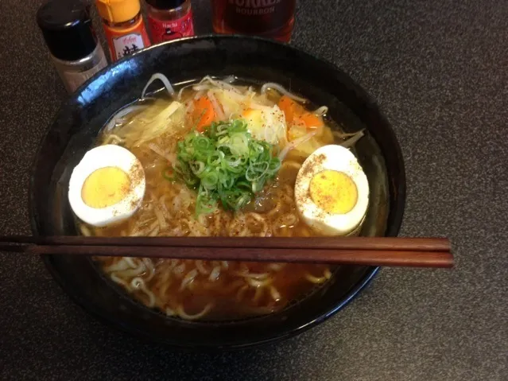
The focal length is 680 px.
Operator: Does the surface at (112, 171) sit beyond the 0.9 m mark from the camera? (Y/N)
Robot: N.
